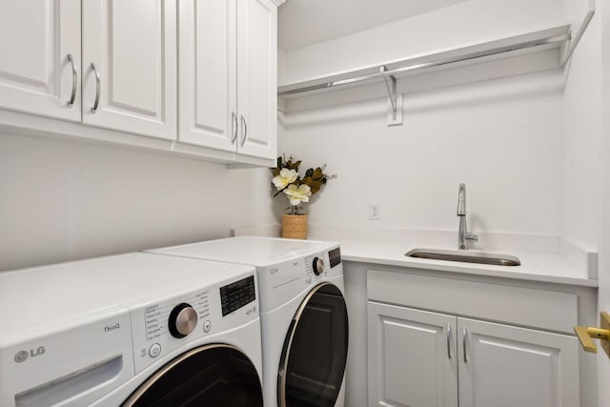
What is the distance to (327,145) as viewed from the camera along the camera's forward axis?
7.43 feet

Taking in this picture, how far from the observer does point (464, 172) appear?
5.98 feet

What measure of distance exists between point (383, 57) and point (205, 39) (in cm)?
122

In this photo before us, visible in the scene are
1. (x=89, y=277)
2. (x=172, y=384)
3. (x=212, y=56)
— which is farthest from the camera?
(x=212, y=56)

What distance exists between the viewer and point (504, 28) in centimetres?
170

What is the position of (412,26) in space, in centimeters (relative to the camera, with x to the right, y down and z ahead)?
(67, -110, 195)

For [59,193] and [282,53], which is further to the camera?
[282,53]

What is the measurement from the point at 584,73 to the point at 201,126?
1.52 meters

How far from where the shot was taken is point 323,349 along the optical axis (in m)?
1.26

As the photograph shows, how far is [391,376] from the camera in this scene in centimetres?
150

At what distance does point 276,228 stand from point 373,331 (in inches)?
39.3

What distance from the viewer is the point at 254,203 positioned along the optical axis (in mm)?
2090

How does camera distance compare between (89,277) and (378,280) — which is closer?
(89,277)

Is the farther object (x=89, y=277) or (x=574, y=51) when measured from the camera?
(x=574, y=51)

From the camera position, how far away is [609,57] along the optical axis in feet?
2.50

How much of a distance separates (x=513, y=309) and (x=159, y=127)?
1528 millimetres

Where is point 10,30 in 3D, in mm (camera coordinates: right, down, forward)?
(-726, -425, 771)

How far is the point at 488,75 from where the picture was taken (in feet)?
5.71

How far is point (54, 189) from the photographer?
1106 mm

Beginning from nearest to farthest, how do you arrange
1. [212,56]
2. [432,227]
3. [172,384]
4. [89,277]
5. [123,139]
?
1. [172,384]
2. [89,277]
3. [123,139]
4. [212,56]
5. [432,227]

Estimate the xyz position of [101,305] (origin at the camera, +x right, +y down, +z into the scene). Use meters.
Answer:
(-0.41, 0.21, 0.63)

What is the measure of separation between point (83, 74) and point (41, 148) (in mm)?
365

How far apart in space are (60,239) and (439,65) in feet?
6.27
